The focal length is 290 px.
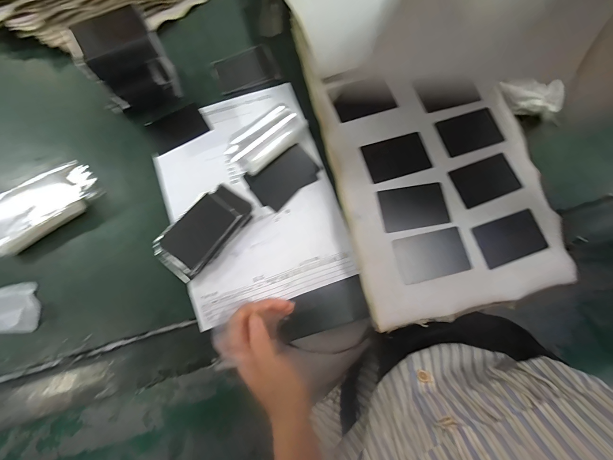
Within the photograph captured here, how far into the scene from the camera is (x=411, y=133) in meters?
0.38

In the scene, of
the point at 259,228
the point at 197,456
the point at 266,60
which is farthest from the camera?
the point at 197,456

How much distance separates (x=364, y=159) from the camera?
0.37m

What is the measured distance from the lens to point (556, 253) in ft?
1.14

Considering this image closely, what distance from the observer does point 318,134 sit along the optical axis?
41.1 cm

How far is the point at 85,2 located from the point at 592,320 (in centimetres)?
167.0

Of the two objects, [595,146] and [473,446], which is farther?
[595,146]

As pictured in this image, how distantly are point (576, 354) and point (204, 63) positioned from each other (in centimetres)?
147.8

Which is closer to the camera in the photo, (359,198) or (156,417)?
(359,198)

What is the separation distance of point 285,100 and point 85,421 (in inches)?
49.00

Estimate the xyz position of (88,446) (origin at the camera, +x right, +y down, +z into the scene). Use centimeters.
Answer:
(-72.0, 71.9, 97.8)

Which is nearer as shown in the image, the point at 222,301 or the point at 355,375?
the point at 222,301

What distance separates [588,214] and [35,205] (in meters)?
0.77

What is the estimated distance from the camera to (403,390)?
317 millimetres

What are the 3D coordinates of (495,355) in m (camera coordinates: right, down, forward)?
(0.224, 0.149, 0.343)

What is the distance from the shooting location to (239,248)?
372 mm

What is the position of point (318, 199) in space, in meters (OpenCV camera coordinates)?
(0.016, -0.040, 0.391)

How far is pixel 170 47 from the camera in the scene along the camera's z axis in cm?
44.2

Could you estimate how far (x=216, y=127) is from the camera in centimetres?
41.3

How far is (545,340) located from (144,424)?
1468 millimetres

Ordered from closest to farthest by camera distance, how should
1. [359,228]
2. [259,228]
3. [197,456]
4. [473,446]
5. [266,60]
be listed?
[473,446] → [359,228] → [259,228] → [266,60] → [197,456]

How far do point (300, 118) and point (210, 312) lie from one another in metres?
0.29

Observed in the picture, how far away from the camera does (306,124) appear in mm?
415
